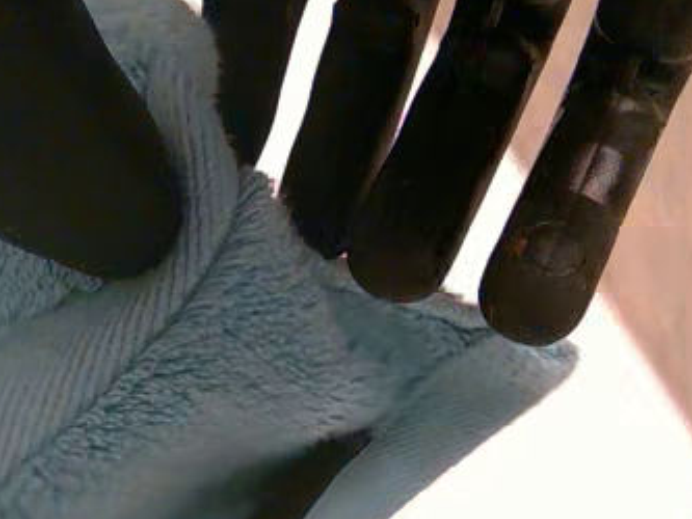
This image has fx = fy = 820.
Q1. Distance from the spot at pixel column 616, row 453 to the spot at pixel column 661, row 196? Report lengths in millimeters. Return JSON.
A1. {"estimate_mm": 201}

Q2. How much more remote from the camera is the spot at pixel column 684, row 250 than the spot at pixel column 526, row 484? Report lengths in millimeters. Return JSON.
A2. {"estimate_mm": 169}

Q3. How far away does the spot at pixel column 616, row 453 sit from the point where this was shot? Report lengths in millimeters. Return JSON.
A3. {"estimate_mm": 549}

